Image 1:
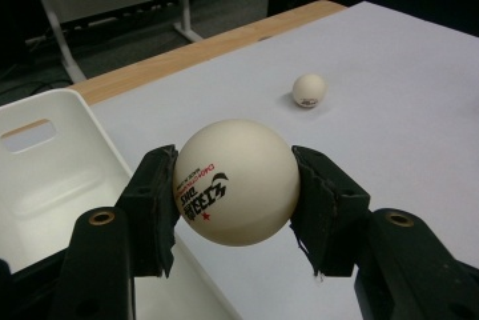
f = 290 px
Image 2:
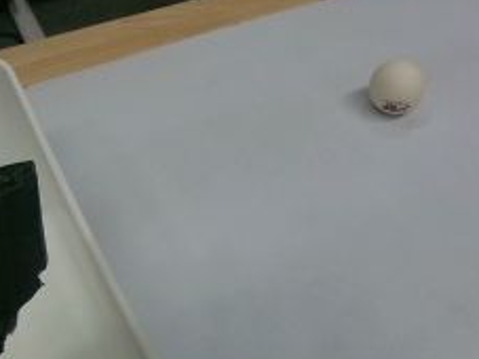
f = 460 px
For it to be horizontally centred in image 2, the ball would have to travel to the left.
